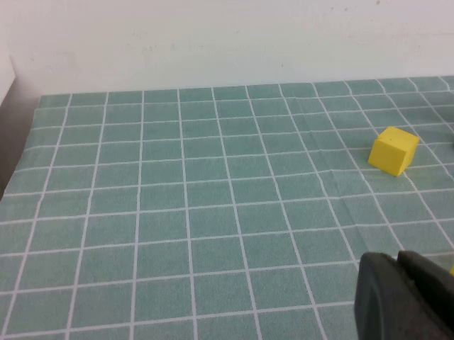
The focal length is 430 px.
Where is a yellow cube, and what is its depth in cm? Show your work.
Pixel: (394, 146)
Opposite edges: (385, 170), (402, 130)
Size in the image = √((402 - 385)² + (170 - 130)²) = 43 px
True size ≈ 4.8 cm
Distance = focal length × true size / size in the image = 430 × 4.8 / 43 = 48.0 cm
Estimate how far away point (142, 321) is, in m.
0.336
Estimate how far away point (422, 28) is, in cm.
61.0
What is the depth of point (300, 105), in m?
0.587
